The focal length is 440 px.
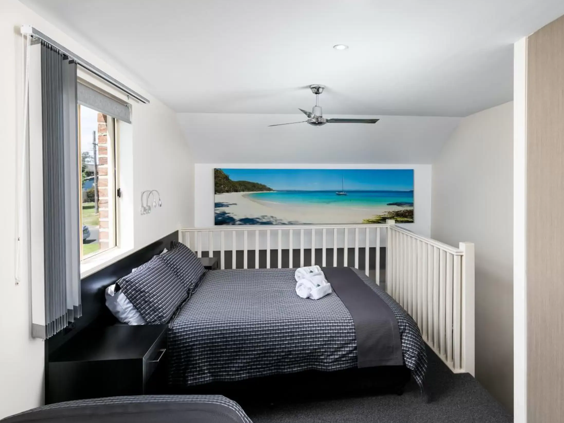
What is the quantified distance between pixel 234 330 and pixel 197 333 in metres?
0.22

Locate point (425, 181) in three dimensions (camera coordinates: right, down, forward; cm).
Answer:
(199, -41, 591)

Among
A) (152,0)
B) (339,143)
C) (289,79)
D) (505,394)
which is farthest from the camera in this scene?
(339,143)

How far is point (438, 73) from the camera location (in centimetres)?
301

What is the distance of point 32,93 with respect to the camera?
81.3 inches

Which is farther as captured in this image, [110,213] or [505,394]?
[505,394]

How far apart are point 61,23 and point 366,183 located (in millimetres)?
4212

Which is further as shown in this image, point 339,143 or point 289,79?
point 339,143

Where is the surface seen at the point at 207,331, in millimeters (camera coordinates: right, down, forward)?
(-452, 735, 2690)

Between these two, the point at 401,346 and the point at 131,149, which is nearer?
the point at 401,346

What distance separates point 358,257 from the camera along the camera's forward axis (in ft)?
18.8

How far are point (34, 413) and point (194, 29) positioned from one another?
6.06ft

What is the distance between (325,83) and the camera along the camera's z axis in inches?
132

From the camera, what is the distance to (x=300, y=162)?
19.0 ft

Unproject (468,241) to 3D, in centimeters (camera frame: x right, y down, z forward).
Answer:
(218, 35, 492)

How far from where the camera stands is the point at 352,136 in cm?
524

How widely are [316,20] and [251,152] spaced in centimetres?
350

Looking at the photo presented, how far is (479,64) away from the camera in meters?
2.77

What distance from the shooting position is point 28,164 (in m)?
2.02

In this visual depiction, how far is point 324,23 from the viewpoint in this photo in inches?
83.9

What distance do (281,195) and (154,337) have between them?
11.6 ft

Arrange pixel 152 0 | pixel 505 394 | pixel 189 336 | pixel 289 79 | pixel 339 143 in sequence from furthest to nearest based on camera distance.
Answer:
pixel 339 143
pixel 505 394
pixel 289 79
pixel 189 336
pixel 152 0

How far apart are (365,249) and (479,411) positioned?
116 inches
